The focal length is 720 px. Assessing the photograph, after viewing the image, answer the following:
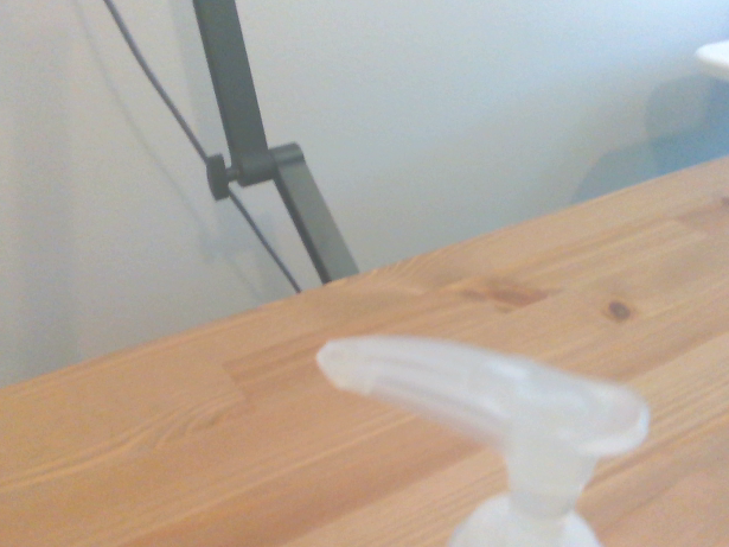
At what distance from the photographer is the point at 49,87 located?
0.64 metres

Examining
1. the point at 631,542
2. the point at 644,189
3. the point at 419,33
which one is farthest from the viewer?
the point at 419,33

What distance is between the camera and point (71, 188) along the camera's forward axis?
0.69 meters

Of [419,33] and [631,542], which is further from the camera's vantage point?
[419,33]

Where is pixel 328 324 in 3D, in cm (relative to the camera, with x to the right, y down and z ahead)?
(-2.2, 3.2, 44.6)

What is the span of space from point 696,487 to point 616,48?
0.79 meters

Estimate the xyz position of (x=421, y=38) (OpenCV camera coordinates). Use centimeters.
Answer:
(6.4, -26.7, 82.0)

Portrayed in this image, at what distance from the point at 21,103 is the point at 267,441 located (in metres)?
0.44

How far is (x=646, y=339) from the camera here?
434 millimetres

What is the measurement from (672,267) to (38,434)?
41.3cm

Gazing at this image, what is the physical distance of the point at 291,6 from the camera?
72.3 cm

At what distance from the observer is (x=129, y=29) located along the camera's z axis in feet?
2.13

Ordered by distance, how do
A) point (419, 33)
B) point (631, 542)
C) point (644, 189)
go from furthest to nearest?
point (419, 33)
point (644, 189)
point (631, 542)

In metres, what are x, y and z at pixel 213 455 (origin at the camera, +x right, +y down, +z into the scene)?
(-0.074, 0.089, 0.353)

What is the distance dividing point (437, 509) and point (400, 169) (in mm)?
616

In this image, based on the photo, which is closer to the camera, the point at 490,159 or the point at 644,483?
the point at 644,483

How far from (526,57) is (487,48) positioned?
0.07 m

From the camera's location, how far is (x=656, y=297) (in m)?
0.47

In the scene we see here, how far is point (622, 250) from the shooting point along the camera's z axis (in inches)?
20.74

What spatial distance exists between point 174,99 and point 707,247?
1.606 feet

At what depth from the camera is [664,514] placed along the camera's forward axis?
32.6 centimetres

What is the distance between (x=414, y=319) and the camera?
45.0 cm

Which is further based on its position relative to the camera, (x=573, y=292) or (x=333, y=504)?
(x=573, y=292)
